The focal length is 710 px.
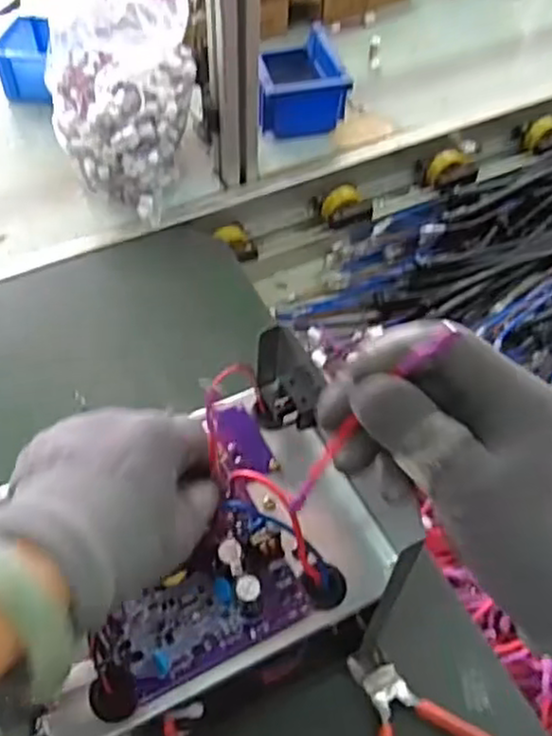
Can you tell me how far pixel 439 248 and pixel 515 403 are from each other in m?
0.56

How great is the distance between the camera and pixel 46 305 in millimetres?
689

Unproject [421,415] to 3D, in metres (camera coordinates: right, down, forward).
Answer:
(0.058, 0.019, 0.295)

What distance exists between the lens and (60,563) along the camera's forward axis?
26.4 centimetres

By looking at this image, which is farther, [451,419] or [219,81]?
[219,81]

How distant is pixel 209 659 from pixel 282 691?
140 millimetres

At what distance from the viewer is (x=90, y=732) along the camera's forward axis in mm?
357

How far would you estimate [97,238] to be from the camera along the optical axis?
73.8 centimetres

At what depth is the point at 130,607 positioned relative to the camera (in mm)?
375

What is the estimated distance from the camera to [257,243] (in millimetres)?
821

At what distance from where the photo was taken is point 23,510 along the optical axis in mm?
275

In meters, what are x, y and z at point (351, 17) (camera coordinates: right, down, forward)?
(0.108, -0.499, 0.993)

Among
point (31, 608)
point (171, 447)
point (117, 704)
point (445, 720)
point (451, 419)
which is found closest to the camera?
point (31, 608)

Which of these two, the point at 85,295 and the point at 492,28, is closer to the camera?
the point at 85,295

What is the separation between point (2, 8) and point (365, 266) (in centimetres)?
70.3

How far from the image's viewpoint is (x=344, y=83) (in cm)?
78.9

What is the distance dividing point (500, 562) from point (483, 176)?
0.69 metres

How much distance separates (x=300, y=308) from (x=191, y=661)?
469 mm

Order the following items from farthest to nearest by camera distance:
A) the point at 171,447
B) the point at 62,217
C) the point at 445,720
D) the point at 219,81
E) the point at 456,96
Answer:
1. the point at 456,96
2. the point at 62,217
3. the point at 219,81
4. the point at 445,720
5. the point at 171,447

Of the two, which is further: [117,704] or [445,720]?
[445,720]

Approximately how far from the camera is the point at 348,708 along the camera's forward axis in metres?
0.48

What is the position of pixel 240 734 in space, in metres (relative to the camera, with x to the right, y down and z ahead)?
(-0.024, 0.234, 0.475)
